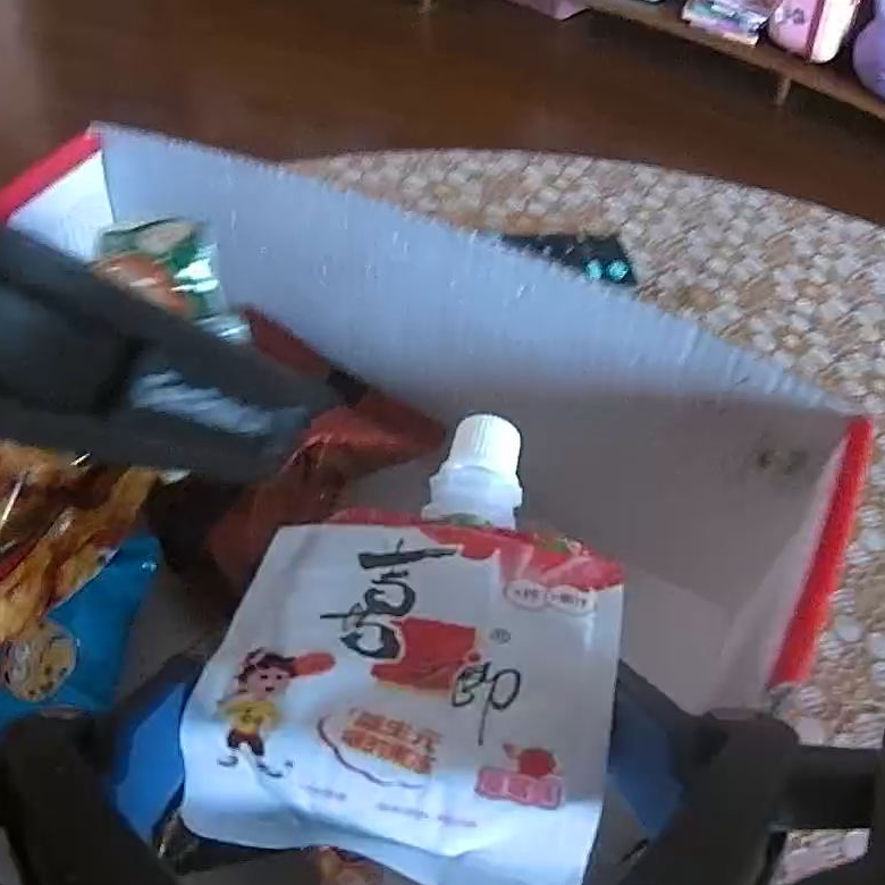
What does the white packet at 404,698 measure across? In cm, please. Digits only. 6.2
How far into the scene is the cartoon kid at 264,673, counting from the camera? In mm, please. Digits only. 126
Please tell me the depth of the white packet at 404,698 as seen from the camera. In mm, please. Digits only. 123
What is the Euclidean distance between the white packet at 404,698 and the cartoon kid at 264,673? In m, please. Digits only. 0.022
